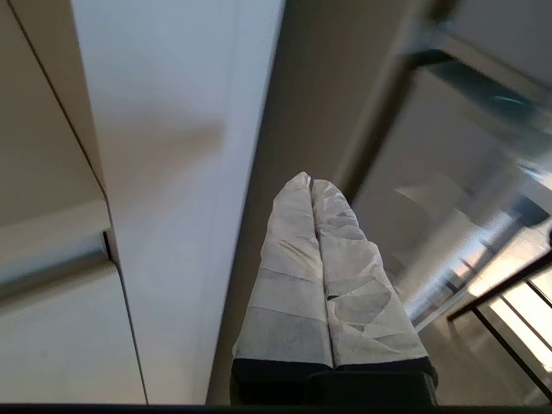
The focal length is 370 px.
1. Which has the lower depth value, point x=43, y=313 or point x=146, y=299?
point x=43, y=313
2. If I'm looking through this camera, how far away is point x=87, y=394, in inches? Round it.
11
3. Which one is less deep in the scene, point x=453, y=373 or point x=92, y=342?
point x=92, y=342
4. depth of point x=76, y=388
Measure in inches. Round it.
11
5. How far is point x=172, y=306 from where the picture was taken, in inches? Round it.
12
6. How far apart, point to point, are point x=87, y=394 and point x=172, y=306, in inches? Round it.
4
7. dist point x=92, y=342 to point x=43, y=313, in inches? Round it.
2
